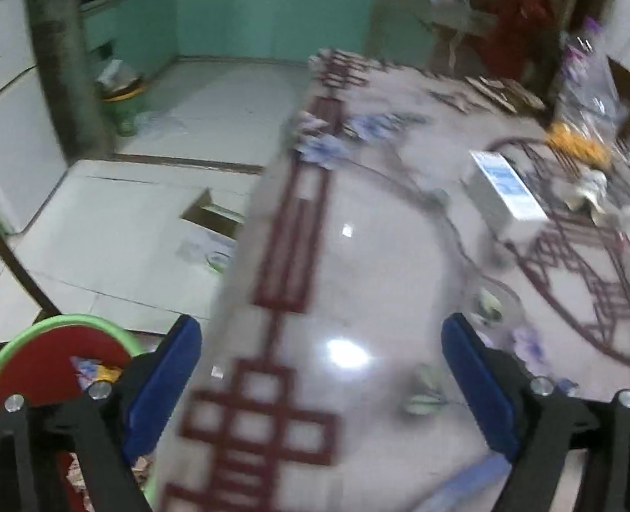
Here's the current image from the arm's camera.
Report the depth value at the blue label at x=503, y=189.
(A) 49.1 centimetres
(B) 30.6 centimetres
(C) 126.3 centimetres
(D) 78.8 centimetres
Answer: (B)
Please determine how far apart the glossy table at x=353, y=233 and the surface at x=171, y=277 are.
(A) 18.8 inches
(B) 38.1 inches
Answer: (B)
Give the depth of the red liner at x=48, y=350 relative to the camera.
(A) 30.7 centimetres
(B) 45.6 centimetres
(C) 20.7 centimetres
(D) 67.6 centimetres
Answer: (A)
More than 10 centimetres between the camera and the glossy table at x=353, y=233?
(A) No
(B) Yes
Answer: (B)
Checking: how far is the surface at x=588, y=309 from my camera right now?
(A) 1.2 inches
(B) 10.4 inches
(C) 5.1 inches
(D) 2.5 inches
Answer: (B)
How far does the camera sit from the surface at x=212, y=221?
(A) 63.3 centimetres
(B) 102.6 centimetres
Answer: (B)
